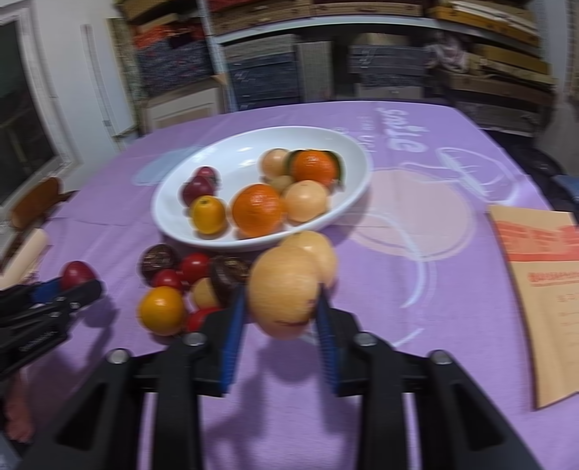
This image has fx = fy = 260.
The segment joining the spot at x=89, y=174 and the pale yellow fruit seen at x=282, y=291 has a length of 1569mm.
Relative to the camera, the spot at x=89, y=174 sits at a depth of 1108mm.
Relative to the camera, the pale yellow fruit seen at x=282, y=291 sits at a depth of 102mm.
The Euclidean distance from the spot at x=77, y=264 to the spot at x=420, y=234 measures 318mm.
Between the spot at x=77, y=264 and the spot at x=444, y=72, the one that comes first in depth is the spot at x=77, y=264.
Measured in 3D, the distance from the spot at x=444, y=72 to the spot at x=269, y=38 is 907mm.
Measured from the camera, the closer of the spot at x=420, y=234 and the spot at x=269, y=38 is the spot at x=420, y=234.
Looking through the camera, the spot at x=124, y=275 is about 236mm away.
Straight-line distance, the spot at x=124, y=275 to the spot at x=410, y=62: 1402mm.
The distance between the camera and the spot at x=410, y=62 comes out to 954mm.
